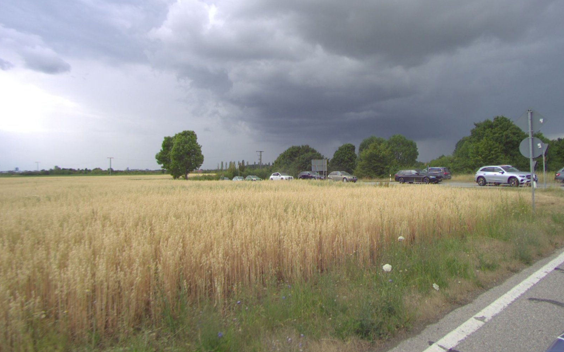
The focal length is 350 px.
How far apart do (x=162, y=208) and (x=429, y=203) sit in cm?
586

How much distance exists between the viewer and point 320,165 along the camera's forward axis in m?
40.1

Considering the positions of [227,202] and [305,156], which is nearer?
[227,202]

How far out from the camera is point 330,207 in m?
7.09

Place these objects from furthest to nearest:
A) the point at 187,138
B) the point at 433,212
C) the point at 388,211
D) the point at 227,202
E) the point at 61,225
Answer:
the point at 187,138, the point at 433,212, the point at 388,211, the point at 227,202, the point at 61,225

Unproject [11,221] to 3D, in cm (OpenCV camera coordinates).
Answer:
(-334, 54, 439)

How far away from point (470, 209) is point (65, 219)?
835 cm

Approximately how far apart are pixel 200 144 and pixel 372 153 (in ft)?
92.6

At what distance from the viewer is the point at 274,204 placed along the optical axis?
6915 millimetres

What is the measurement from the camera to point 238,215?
711 centimetres

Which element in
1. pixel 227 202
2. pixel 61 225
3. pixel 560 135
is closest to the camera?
pixel 61 225

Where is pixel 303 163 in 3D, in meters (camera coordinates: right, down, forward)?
(4.53, -2.64, 73.13)

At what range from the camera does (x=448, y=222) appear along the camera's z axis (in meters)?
7.72

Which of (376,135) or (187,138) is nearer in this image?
(187,138)

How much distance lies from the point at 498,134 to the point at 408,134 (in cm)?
1459

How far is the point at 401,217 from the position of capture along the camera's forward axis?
21.6ft

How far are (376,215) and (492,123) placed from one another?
203ft

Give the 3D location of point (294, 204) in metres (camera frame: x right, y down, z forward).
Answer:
(0.23, 0.52, 6.66)

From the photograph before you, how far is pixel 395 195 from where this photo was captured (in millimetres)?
9261

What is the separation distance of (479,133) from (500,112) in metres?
4.26

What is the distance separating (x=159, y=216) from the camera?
4.97m

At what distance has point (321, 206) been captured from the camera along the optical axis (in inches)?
272

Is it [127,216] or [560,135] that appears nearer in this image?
[127,216]
